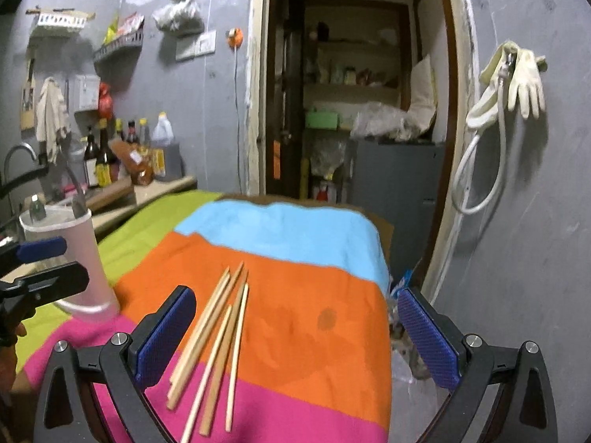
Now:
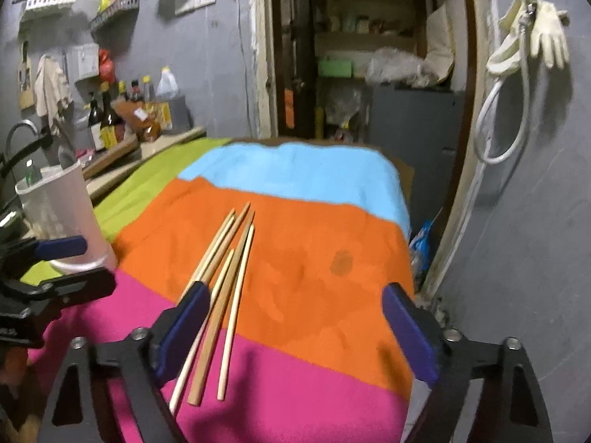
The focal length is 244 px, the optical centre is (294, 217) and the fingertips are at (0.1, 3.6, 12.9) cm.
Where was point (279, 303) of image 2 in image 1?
[273, 353]
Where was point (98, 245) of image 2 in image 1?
[102, 289]
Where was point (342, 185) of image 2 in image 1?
[327, 248]
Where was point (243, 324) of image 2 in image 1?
[244, 370]
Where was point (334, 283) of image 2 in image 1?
[320, 337]
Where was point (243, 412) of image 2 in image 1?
[249, 442]
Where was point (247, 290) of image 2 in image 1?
[245, 342]
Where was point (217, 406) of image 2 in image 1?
[226, 437]
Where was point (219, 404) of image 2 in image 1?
[227, 436]
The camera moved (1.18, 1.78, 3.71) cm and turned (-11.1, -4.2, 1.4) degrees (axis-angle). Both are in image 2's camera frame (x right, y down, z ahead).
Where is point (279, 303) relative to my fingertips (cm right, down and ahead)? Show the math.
Match in image 1: (273, 353)
Lens distortion: too large to triangulate
Estimated depth ≈ 19.3 cm
Right of the camera ≈ -1.2 cm
Down from the camera ≈ 7.1 cm
Offset = (right, down, depth) - fingertips = (-1.2, 7.1, 19.3) - (0.1, 3.6, 12.9) = (-1.3, 3.5, 6.4) cm
Between the fingers? no
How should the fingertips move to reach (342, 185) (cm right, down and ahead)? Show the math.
Match in image 1: (327, 248)
Lens distortion: too large to triangulate
Estimated depth ≈ 33.1 cm
Right of the camera ≈ 6.8 cm
Down from the camera ≈ -4.4 cm
Offset = (right, down, depth) - fingertips = (6.8, -4.4, 33.1) - (0.1, 3.6, 12.9) = (6.7, -8.0, 20.2) cm
Between the fingers? no
